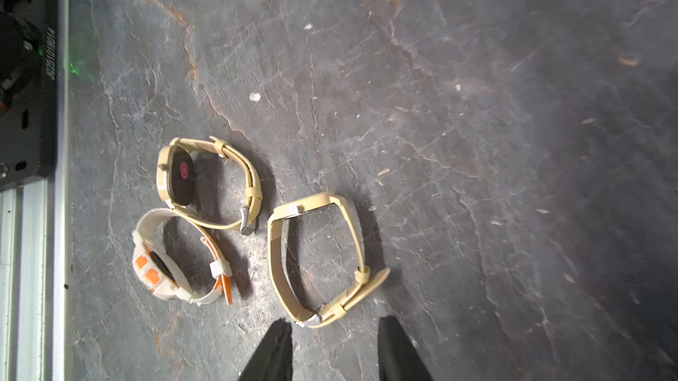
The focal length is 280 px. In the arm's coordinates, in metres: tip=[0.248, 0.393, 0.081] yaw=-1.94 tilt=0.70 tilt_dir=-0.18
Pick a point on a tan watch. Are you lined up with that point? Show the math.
Tan watch: at (276, 261)
Going straight down, the gripper lands at: (349, 312)
Error right in the picture ≈ -0.041 m
Error up in the picture ≈ 0.024 m
Picture right, in the arm's axes = (cos(yaw), sin(yaw)) = (cos(-1.94), sin(-1.94)) = (-0.361, -0.933)
Picture up, in the arm's axes = (-sin(yaw), cos(yaw)) = (0.933, -0.361)
Move = error right * picture right + error up * picture up = -0.041 * (-0.361, -0.933) + 0.024 * (0.933, -0.361) = (0.037, 0.030) m
Goal = tip + move = (0.248, 0.393) + (0.037, 0.030) = (0.285, 0.423) m
Distance to move = sqrt(0.037^2 + 0.030^2) = 0.048 m
Lined up (within 0.02 m)? 0.048 >= 0.02, so no
